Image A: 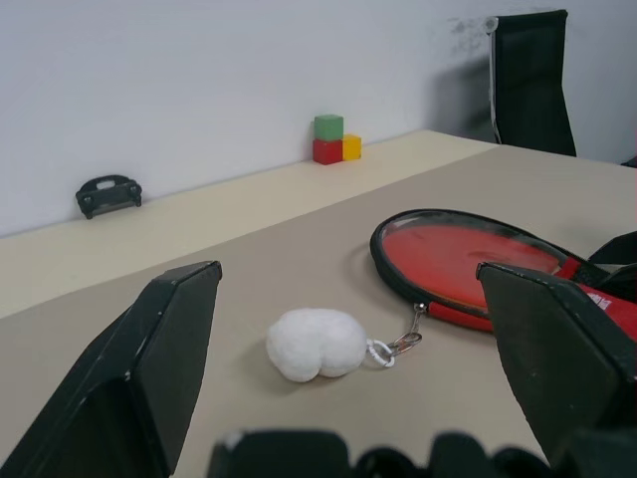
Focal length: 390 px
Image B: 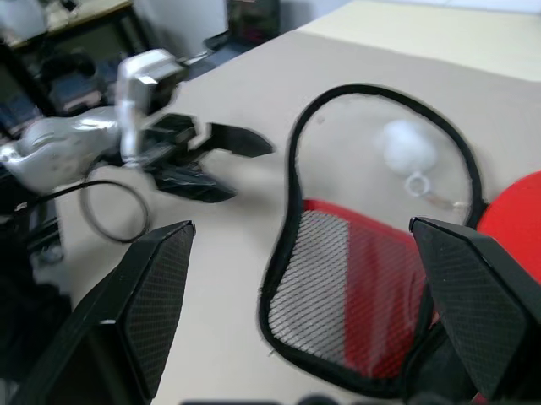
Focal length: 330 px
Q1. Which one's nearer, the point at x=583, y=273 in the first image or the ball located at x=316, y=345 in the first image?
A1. The ball located at x=316, y=345 in the first image

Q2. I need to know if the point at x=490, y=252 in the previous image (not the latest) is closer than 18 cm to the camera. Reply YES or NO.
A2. NO

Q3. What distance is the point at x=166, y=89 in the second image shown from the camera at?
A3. 27.9 cm

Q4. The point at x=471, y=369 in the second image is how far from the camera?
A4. 7.3 cm

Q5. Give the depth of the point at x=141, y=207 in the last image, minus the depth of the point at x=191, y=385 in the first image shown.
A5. 31.3 cm

